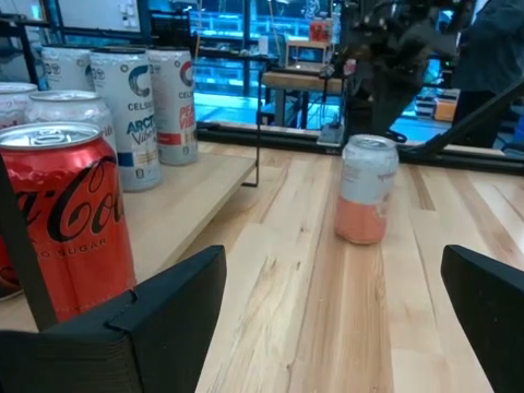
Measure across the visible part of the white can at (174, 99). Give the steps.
Real span ≈ 15.5 cm
Endpoints: (168, 48), (182, 164)
Apparent span = √((182 - 168)² + (164 - 48)²) = 117 px
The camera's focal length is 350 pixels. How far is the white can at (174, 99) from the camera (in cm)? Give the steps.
Distance = focal length · real span / apparent span = 350 · 15.5 / 117 = 46.4 cm
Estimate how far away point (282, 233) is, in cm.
45.0
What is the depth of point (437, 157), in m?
0.76
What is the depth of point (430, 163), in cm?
76.3
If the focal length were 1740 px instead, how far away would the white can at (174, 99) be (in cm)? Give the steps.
Distance = focal length · real span / apparent span = 1740 · 15.5 / 117 = 230.5 cm
